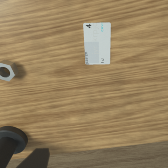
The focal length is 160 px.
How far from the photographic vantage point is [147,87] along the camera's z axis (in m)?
0.365

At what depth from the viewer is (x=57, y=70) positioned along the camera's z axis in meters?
0.365

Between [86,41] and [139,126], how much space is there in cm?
26.5

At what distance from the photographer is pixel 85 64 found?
1.157 feet

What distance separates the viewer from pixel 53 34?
32.9cm

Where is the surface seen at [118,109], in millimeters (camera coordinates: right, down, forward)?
(87, 65, 400)

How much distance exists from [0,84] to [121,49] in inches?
11.48

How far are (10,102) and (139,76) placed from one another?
1.052 feet

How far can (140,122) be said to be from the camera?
414 millimetres

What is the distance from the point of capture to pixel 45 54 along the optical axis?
0.350 metres

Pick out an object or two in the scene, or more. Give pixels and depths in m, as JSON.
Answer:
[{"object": "card", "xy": [97, 43], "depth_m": 0.328}, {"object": "nut", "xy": [3, 73], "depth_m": 0.370}]

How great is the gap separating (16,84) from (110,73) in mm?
221

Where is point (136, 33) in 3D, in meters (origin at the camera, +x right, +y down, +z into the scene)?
(0.106, -0.102, 0.313)

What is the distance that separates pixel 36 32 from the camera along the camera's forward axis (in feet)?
1.087

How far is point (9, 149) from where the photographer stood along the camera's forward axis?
1.376 ft
